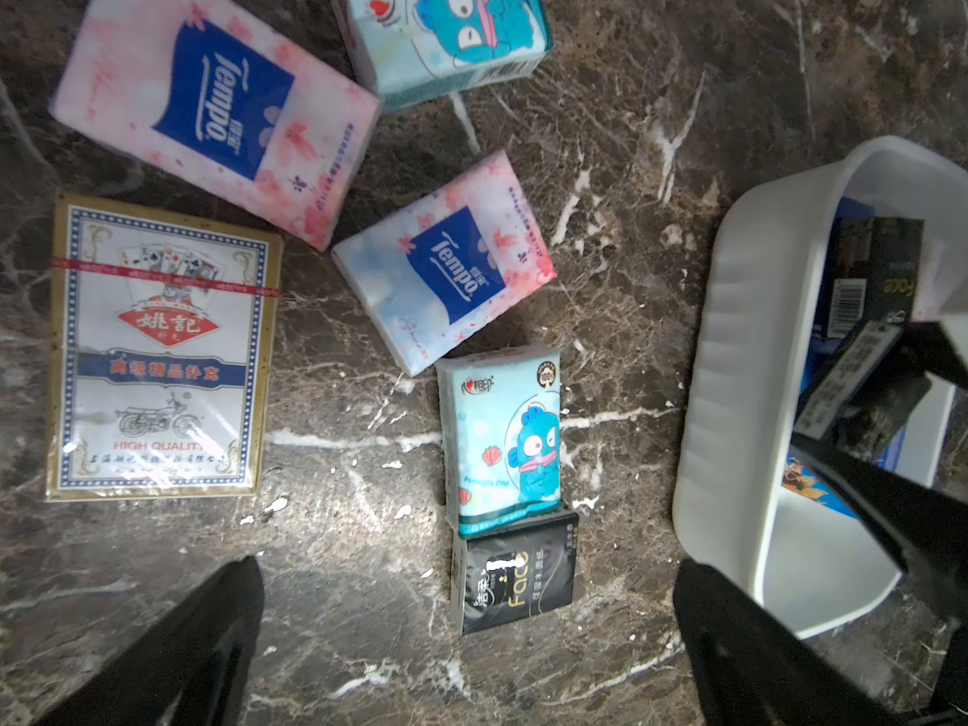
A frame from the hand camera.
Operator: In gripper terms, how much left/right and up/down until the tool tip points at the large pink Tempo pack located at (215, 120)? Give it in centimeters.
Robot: left 8 cm, then up 9 cm
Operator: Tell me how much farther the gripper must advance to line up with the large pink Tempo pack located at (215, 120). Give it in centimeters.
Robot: 7 cm
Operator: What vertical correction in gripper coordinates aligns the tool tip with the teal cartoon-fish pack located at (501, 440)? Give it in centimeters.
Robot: down 2 cm
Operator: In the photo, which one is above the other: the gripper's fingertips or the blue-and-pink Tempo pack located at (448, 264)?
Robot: the blue-and-pink Tempo pack located at (448, 264)
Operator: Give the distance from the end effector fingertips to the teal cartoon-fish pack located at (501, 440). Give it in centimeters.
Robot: 8 cm
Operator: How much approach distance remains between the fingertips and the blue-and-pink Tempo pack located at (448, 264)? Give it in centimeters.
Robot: 9 cm
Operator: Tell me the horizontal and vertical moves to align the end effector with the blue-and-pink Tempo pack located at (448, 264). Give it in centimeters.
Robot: left 1 cm, then up 5 cm
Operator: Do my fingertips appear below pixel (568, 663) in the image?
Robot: no
